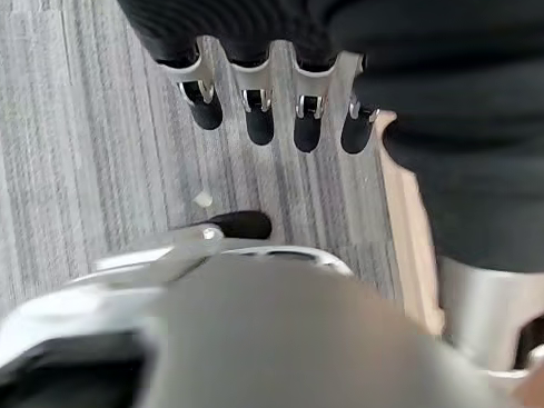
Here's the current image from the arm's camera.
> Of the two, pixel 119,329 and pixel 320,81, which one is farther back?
pixel 320,81
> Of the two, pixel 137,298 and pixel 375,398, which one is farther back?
pixel 137,298
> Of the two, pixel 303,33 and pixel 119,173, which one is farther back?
pixel 119,173
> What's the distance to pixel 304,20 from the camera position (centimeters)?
7.6
